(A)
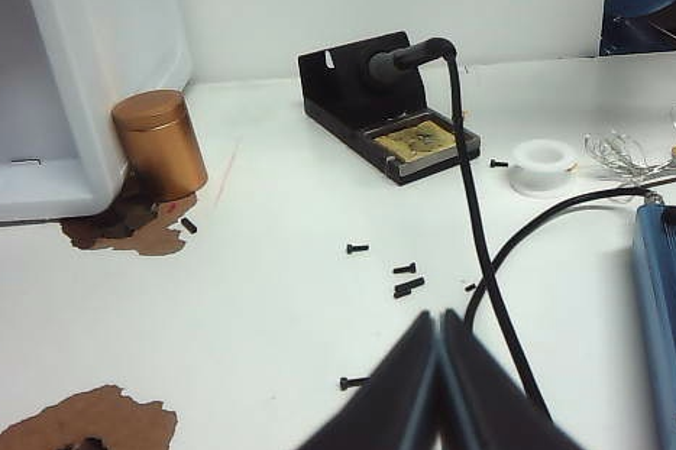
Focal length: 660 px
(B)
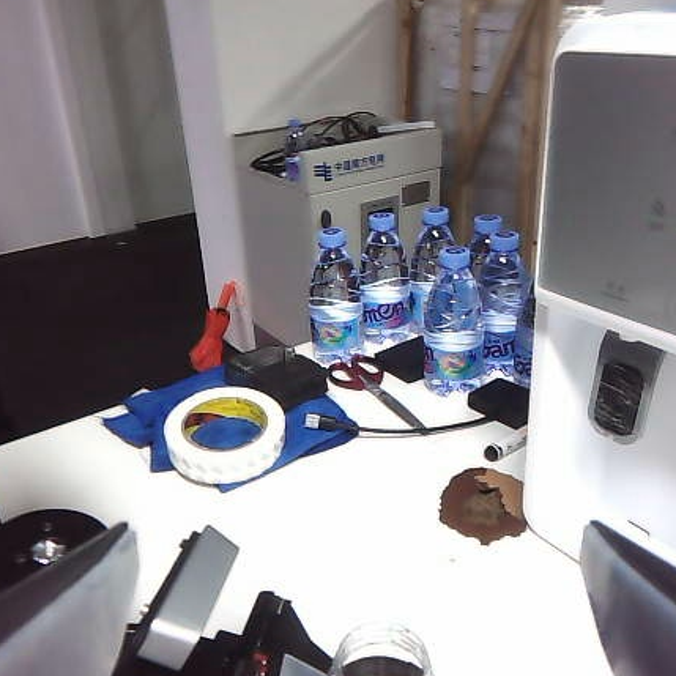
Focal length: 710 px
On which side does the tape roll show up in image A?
right

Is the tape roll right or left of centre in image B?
left

